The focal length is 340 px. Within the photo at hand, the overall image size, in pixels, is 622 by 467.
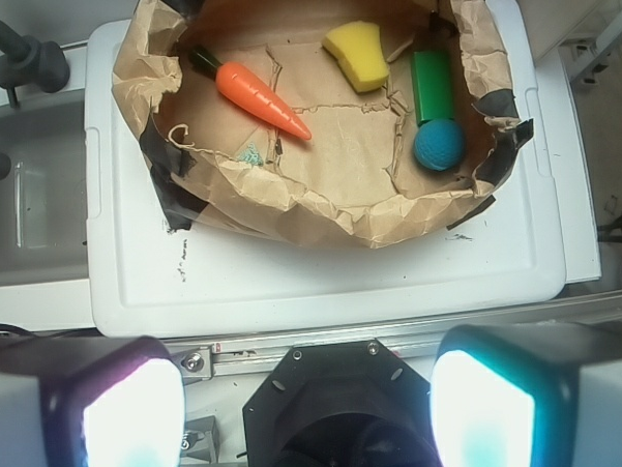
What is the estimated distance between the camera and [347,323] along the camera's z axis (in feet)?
0.970

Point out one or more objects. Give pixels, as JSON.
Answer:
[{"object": "cloth", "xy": [253, 155]}, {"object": "carrot", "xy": [262, 99]}, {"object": "white lid", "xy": [323, 274]}]

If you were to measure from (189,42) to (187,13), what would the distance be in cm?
11.0

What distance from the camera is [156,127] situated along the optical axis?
0.619 feet

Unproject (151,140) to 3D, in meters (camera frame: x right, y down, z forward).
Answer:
(-0.090, -0.053, 0.188)

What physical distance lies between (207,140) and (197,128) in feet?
0.048

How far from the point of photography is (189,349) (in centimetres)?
28.5

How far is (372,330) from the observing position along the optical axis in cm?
29.4

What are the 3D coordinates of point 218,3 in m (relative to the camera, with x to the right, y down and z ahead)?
(-0.078, -0.196, 0.278)

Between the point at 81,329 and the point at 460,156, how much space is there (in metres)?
0.364

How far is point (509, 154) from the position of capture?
0.630 feet

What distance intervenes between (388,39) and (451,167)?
0.128m

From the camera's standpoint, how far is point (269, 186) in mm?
190

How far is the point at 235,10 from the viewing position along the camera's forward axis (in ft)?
0.947

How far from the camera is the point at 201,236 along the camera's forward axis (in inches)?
11.65
